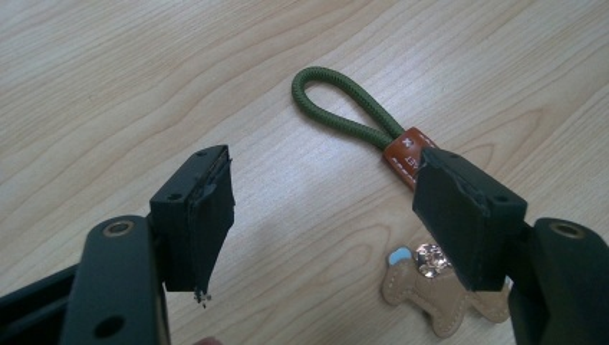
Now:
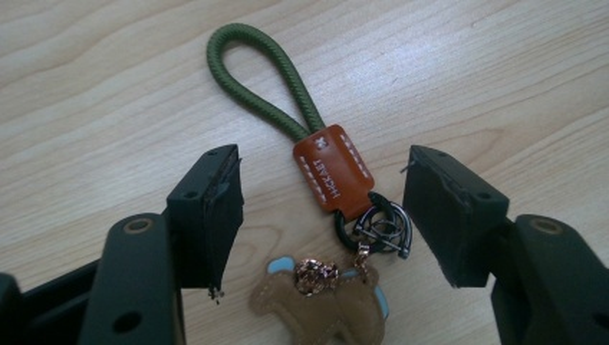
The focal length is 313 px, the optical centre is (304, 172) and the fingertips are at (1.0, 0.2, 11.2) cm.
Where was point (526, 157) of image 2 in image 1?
[570, 126]
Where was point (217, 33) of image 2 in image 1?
[298, 76]
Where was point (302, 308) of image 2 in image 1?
[431, 290]
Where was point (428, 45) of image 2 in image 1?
[460, 57]
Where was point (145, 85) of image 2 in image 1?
[244, 128]
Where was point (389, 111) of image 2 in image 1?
[446, 112]
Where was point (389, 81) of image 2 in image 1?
[439, 89]
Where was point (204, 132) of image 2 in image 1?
[302, 157]
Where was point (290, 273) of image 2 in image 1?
[410, 261]
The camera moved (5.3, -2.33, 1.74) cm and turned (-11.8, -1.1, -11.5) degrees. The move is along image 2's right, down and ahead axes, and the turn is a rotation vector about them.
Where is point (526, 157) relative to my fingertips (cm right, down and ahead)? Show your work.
Match in image 1: (570, 126)
Lens distortion: small
Without the rotation = (570, 126) rotated by (11.8, 1.1, 11.5) degrees = (601, 115)
Disparity in x = 601 - 526 = 75 px
Pixels from centre = 601 - 304 = 297 px
Depth = (focal length × move right - pixels from centre × move ahead) / disparity = (313 × 5.3 - 297 × 1.74) / 75 = (1658.9 - 516.78) / 75 = 1142.12 / 75 = 15.2 cm
Right of the camera = (x - centre x) × depth / focal length = (526 - 304) × 15.2 / 313 = 10.8 cm
Down from the camera = (y - centre y) × depth / focal length = (157 - 172) × 15.2 / 313 = -0.7 cm
Offset = (right, down, depth) - fingertips = (10.8, -0.7, 15.2) - (1.0, 0.2, 11.2) = (9.8, -0.9, 4.0) cm
Would closing now pinch that exact spot? no
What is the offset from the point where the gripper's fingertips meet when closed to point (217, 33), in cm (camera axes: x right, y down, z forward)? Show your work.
Match in image 1: (298, 76)
Lens distortion: small
Without the rotation = (298, 76) rotated by (11.8, 1.1, 11.5) degrees = (332, 1)
Disparity in x = 332 - 217 = 115 px
Pixels from centre = 332 - 304 = 28 px
Depth = (focal length × move right - pixels from centre × move ahead) / disparity = (313 × 5.3 - 28 × 1.74) / 115 = (1658.9 - 48.72) / 115 = 1610.18 / 115 = 14.0 cm
Right of the camera = (x - centre x) × depth / focal length = (217 - 304) × 14.0 / 313 = -3.9 cm
Down from the camera = (y - centre y) × depth / focal length = (33 - 172) × 14.0 / 313 = -6.2 cm
Offset = (right, down, depth) - fingertips = (-3.9, -6.2, 14.0) - (1.0, 0.2, 11.2) = (-4.9, -6.4, 2.8) cm
Would closing now pinch that exact spot? no
